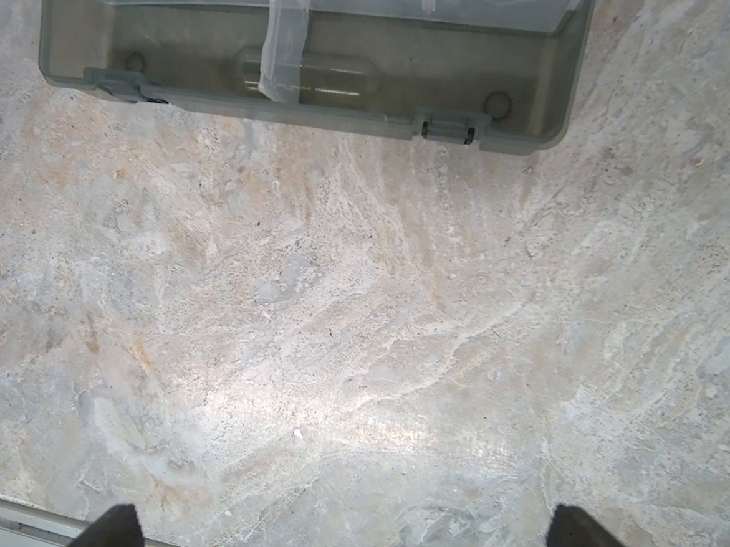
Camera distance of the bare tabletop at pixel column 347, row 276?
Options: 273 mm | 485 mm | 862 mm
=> 273 mm
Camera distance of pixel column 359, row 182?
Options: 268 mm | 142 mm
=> 268 mm
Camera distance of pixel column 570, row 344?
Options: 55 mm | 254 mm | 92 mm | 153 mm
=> 254 mm
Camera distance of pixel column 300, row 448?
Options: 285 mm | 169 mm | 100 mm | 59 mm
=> 285 mm
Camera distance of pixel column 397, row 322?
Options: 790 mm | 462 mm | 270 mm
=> 270 mm
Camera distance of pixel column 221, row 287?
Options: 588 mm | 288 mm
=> 288 mm
